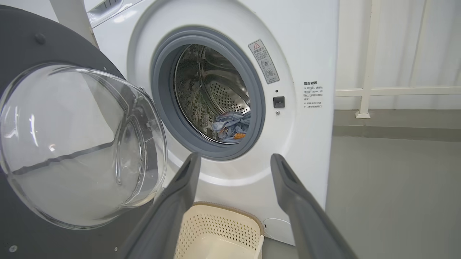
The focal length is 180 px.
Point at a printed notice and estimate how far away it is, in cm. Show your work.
Location: (312, 95)
Edge pixels: (312, 81), (312, 108)
Span in pixels = 108 − 81 = 27 px
Real span ≈ 4.5 cm
Depth = focal length × real span / span in pixels = 180 × 4.5 / 27 = 30.0 cm
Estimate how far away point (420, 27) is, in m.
0.747
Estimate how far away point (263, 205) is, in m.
0.472
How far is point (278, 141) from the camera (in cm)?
38.5
